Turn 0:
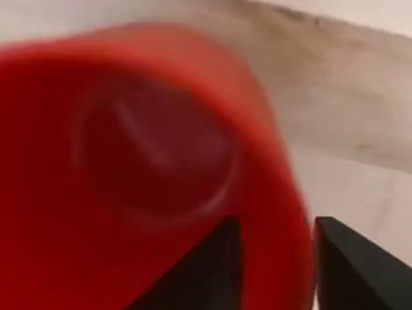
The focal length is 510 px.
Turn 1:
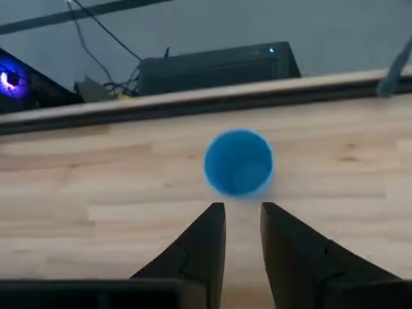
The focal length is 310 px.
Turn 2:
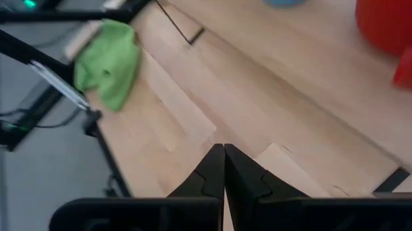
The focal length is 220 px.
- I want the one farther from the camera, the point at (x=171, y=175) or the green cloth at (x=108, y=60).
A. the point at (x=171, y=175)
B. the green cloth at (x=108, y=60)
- B.
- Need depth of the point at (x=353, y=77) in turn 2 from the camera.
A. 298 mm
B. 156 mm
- B.
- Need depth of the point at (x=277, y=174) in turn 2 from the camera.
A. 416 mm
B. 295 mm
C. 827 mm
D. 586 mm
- B.
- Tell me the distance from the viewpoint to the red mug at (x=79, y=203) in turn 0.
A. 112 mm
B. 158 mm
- B.
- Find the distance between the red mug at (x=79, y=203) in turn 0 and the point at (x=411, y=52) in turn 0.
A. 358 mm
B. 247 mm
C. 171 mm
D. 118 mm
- D.
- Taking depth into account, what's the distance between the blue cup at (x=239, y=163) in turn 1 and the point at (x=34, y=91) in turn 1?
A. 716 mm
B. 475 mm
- B.
